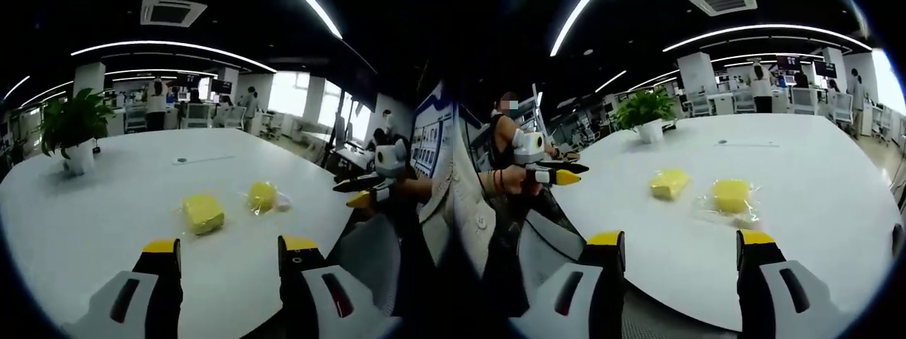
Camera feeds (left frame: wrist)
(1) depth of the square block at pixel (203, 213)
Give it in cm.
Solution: 30.6 centimetres
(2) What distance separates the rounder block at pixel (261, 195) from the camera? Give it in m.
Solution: 0.396 metres
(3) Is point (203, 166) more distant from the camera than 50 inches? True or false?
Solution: False
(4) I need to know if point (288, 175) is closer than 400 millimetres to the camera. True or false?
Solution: False
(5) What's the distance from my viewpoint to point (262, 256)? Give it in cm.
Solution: 26.2 centimetres
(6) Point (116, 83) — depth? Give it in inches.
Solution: 162.7 inches
